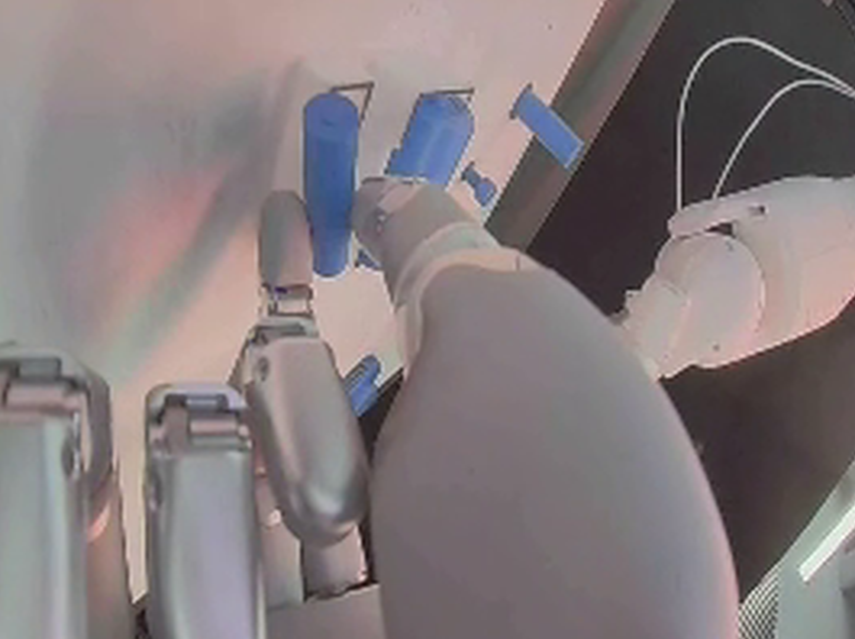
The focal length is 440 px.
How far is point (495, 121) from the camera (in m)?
0.233
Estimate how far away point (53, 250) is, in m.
0.085
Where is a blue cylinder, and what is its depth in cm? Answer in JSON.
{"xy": [440, 127], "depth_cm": 13.4}
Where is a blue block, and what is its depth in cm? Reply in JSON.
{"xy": [559, 137], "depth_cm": 22.1}
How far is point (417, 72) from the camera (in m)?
0.151
